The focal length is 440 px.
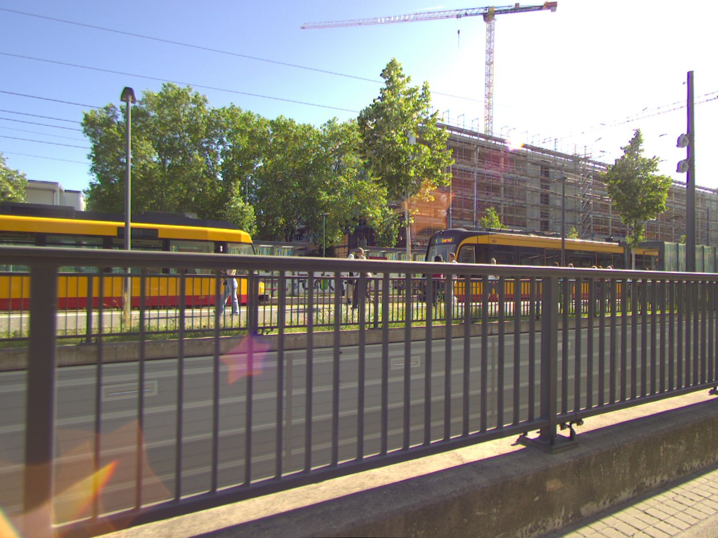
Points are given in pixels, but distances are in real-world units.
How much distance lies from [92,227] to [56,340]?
8.48m

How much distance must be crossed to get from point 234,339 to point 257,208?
116 feet

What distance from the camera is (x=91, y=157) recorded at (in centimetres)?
4399

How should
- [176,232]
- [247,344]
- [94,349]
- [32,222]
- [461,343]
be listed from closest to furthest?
1. [94,349]
2. [247,344]
3. [461,343]
4. [32,222]
5. [176,232]

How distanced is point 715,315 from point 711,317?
155 mm

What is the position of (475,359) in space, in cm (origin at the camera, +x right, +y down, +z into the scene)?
(264, 197, 996)

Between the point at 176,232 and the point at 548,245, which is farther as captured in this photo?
the point at 548,245

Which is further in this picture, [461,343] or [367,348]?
[461,343]

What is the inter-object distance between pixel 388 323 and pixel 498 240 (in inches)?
467

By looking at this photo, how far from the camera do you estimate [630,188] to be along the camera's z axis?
1576cm

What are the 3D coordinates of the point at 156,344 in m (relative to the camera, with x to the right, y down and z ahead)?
(-3.09, 1.11, 6.73)

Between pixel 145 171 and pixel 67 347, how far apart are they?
173ft

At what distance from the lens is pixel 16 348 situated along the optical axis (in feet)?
19.2

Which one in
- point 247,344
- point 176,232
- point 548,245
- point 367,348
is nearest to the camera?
point 247,344

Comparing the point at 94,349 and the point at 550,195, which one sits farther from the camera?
the point at 550,195

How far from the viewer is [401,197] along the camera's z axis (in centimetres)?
1078

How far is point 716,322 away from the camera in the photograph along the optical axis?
3.72 metres

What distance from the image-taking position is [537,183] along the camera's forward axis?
68298mm

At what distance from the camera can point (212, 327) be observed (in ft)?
27.7

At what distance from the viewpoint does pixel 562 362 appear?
37.6 ft

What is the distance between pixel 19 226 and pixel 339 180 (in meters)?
31.0

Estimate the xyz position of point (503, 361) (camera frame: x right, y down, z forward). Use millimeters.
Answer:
(3430, 2109, 10482)

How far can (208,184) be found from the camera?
45.5 metres
